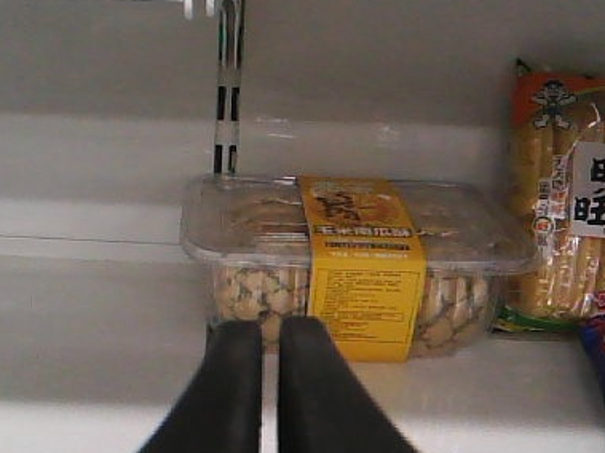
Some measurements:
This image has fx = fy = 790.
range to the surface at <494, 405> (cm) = 52.4
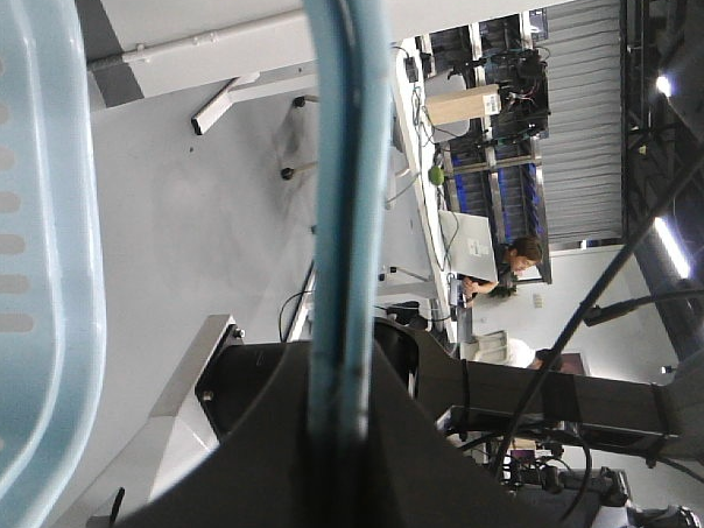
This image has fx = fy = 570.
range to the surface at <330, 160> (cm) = 7.5
